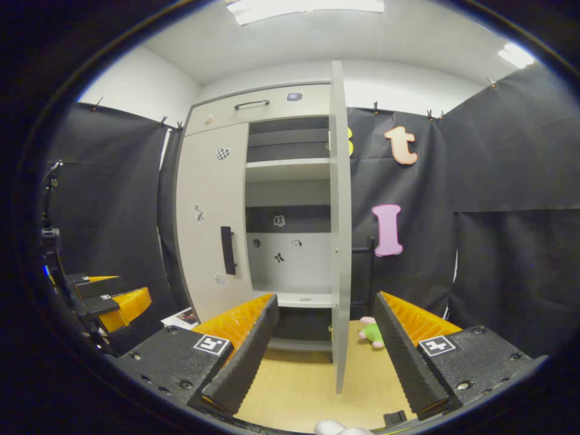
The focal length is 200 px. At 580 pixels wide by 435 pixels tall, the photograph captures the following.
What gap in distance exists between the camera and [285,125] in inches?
22.27

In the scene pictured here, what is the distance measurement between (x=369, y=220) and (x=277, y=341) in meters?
0.81

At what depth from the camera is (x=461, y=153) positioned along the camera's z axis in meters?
0.73

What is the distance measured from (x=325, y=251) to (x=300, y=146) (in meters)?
0.53

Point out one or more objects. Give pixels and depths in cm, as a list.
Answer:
- booklet [182,317]: 69.9 cm

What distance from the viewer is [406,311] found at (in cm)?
9.5

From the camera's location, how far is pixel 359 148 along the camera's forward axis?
99.9 cm

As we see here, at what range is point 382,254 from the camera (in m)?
0.94

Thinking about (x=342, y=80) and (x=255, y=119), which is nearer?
(x=342, y=80)

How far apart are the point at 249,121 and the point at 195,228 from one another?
394 millimetres

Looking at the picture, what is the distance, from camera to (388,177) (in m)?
0.96

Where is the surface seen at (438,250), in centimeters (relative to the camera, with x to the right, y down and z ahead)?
(87.0, 22.2, 88.4)

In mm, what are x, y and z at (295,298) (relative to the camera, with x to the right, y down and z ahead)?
(11, 318, 625)

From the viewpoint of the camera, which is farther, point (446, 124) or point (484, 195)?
point (446, 124)

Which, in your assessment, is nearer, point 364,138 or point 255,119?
point 255,119

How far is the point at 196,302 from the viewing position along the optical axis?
1.868 ft

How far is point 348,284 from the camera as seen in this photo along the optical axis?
0.23 meters

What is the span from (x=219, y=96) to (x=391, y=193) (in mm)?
998
